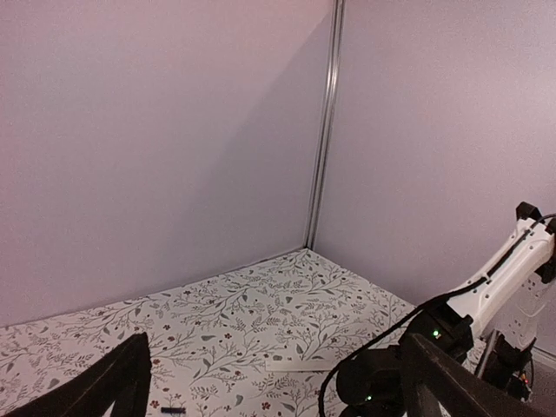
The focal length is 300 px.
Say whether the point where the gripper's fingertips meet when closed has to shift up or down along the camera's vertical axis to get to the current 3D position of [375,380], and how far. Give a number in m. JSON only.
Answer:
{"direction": "down", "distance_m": 0.142}

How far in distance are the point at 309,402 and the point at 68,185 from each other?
25.13 inches

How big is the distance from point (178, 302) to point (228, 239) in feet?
0.80

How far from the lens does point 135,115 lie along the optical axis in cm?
57.3

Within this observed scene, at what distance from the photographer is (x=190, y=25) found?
1.914 feet

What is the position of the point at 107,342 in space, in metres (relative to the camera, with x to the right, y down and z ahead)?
(-0.359, 0.295, 0.517)

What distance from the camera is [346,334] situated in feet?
2.13

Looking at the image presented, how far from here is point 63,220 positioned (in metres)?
0.52

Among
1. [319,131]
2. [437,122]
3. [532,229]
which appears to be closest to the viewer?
[532,229]

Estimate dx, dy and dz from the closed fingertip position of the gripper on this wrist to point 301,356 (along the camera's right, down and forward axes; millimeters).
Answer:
(54, 272, 480)

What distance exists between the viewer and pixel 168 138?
2.119ft

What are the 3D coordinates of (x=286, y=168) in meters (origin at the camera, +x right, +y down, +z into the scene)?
(0.035, -0.113, 0.938)

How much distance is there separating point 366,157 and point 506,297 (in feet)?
2.25

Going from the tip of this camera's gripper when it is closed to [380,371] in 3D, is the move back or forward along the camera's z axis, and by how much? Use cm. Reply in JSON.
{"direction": "forward", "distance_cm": 17.9}

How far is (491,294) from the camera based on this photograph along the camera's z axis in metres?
0.28

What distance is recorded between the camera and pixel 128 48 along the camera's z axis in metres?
0.51

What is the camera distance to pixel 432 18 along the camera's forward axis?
65.9cm

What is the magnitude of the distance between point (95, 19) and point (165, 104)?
0.25 m

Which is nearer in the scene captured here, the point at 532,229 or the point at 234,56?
the point at 532,229

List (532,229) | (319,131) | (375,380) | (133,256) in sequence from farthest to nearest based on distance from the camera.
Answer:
1. (319,131)
2. (133,256)
3. (532,229)
4. (375,380)

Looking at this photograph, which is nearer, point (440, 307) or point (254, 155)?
point (440, 307)

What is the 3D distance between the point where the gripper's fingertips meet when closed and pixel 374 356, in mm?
255

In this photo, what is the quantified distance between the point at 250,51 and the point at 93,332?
31.10 inches

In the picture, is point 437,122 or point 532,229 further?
point 437,122

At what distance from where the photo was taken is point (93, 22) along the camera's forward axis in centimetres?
43.9

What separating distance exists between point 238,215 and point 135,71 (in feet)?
1.59

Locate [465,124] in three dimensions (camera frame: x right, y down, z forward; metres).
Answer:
(0.509, -0.214, 0.665)
